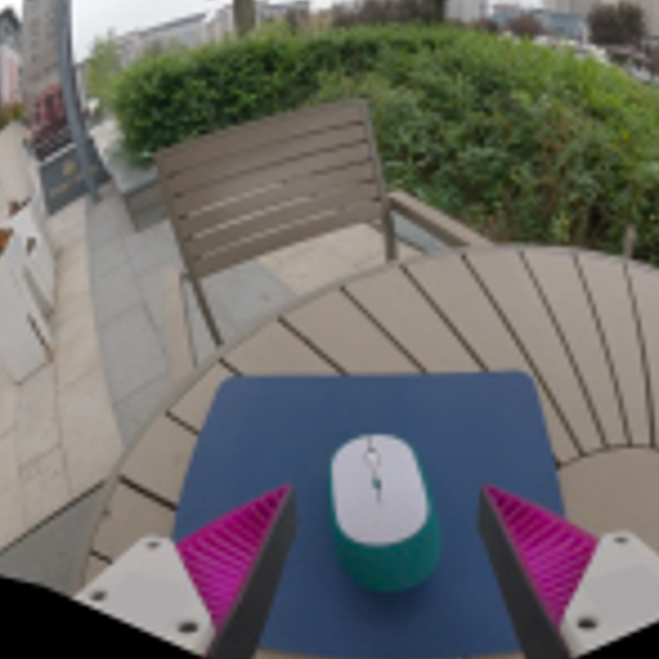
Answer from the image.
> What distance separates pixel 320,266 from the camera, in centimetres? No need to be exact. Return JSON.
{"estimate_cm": 179}
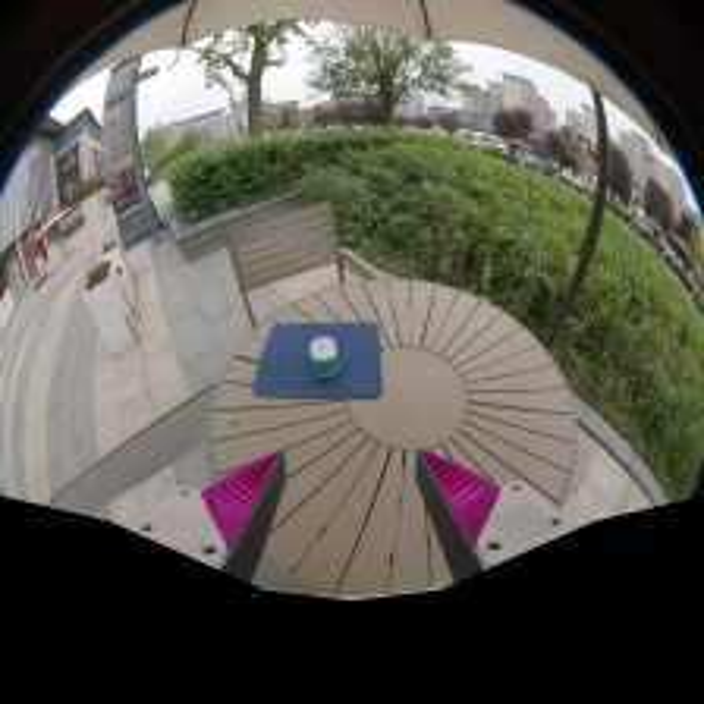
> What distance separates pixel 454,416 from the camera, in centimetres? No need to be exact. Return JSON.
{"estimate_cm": 48}
